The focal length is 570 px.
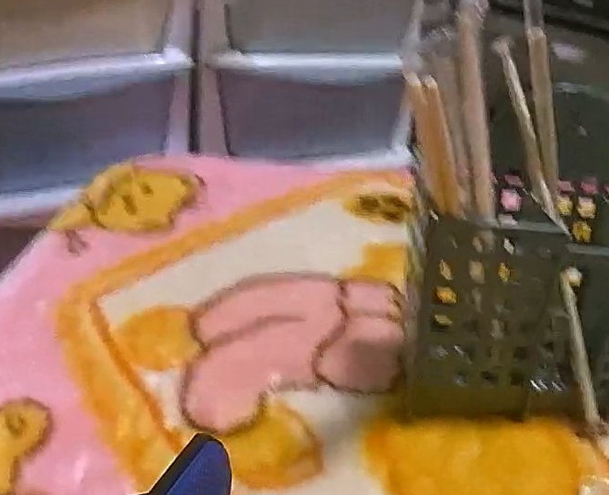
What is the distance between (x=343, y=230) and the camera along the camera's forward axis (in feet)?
1.64

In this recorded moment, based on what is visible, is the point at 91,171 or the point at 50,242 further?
the point at 91,171

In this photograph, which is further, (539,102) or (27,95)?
(27,95)

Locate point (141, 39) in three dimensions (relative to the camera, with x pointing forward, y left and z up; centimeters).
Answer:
(70.6, 22.9, 27.3)

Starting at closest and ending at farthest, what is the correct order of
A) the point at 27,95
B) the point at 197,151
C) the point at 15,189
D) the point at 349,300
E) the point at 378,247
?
the point at 349,300 → the point at 378,247 → the point at 27,95 → the point at 15,189 → the point at 197,151

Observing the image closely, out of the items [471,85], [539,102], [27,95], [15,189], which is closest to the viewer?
[471,85]

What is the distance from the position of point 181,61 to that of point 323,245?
0.40m

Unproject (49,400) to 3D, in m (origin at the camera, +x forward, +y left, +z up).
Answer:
(0.280, 0.144, -0.078)

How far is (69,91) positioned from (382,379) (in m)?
0.56

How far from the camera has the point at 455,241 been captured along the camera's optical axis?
232 mm

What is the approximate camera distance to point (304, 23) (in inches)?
29.57

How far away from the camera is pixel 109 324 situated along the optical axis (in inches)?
13.87

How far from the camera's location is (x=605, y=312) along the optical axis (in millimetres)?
243

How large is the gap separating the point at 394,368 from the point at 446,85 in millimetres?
175

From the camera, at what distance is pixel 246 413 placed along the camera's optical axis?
0.28 m

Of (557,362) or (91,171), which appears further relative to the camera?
(91,171)

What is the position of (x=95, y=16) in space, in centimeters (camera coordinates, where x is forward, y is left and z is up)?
(65.6, 28.4, 29.2)

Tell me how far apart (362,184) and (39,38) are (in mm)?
462

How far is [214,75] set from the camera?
0.77 metres

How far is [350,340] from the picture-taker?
0.34 meters

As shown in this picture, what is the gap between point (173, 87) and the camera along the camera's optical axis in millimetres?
765

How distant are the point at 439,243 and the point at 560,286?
6.2 centimetres

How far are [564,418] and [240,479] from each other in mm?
168
